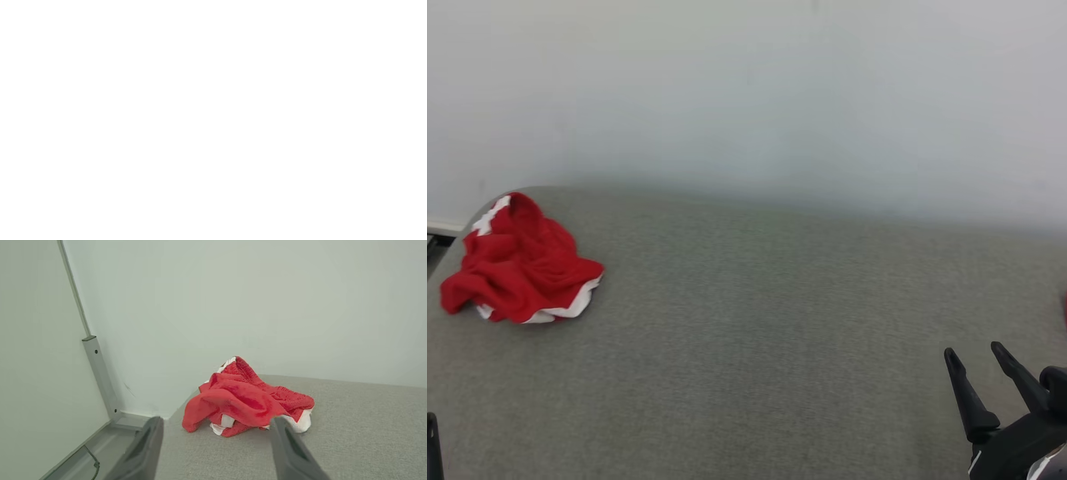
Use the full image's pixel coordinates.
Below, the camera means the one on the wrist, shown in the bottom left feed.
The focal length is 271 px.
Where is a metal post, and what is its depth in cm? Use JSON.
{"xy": [97, 371], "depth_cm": 84.5}
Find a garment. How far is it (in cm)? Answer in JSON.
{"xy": [247, 400], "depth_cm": 33.9}
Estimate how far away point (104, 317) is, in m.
0.81
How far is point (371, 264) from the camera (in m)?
0.52
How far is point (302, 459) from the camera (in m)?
0.08
